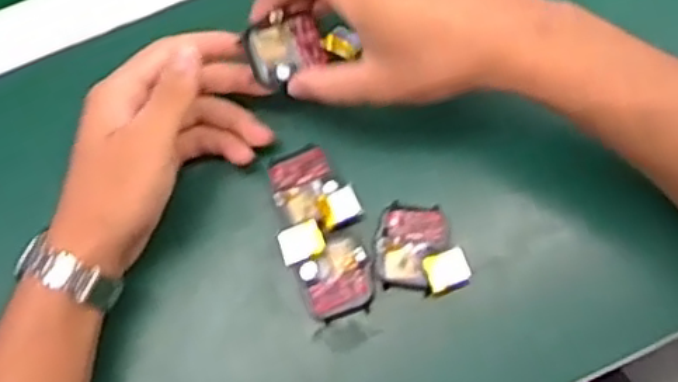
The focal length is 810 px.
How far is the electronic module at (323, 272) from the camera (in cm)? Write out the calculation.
Endpoints: (309, 220), (347, 314)
True size: about 5.7 cm
Size in pixels = sqrt((347 - 309)^2 + (314 - 220)^2) = 101 px
Distance = focal length * true size / size in pixels = 810 * 5.7 / 101 = 45.7 cm
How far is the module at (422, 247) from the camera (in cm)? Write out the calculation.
Endpoints: (375, 265), (470, 266)
True size: about 5.3 cm
Size in pixels = sqrt((470 - 375)^2 + (266 - 265)^2) = 95 px
Distance = focal length * true size / size in pixels = 810 * 5.3 / 95 = 45.2 cm
